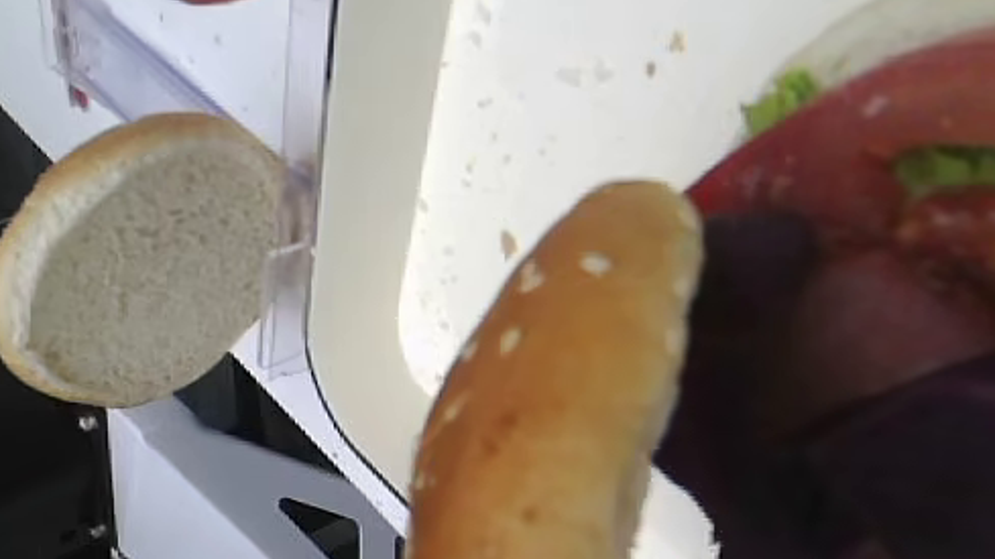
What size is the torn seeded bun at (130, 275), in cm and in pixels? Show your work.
Actual size ≈ 8.6 cm
Endpoints: (51, 394), (232, 122)
Size in pixels = sqrt((232 - 51)^2 + (394 - 122)^2) = 327 px
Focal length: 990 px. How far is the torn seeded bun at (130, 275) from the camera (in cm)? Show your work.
Distance from the camera = focal length * actual size / size in pixels = 990 * 8.6 / 327 = 26.0 cm
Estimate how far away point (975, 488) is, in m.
0.117
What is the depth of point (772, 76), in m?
0.163
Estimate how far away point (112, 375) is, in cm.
27.5
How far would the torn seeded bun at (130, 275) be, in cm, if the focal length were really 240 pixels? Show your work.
Distance from the camera = focal length * actual size / size in pixels = 240 * 8.6 / 327 = 6.3 cm
